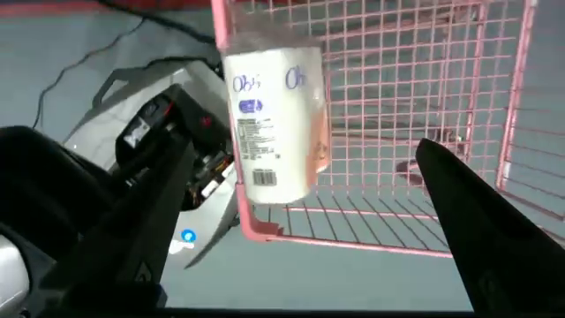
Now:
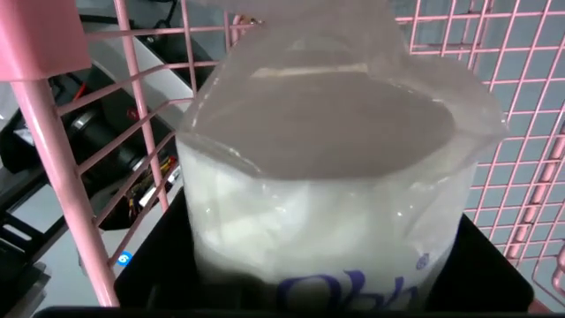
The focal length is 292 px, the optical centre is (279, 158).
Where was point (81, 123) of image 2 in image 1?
[168, 128]
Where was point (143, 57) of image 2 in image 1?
[212, 81]
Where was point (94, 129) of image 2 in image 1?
[176, 135]
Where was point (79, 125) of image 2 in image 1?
[167, 129]
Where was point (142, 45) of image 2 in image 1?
[212, 73]
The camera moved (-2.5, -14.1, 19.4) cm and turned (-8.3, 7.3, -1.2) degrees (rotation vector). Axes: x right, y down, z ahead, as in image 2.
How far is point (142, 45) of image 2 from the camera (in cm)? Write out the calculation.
In image 1: (212, 73)
Lens distortion: small
With the camera's turn undone = (212, 73) rotated by (8.3, -7.3, 1.2) degrees = (169, 18)
Shift in x = 169 − 142 = 27 px
Pixels from centre = 169 − 279 = -110 px
Depth = (focal length × move right − pixels from centre × move ahead) / shift = (292 × (-2.5) − (-110) × 19.4) / 27 = (-730 − (-2134)) / 27 = 1404 / 27 = 52.0 cm
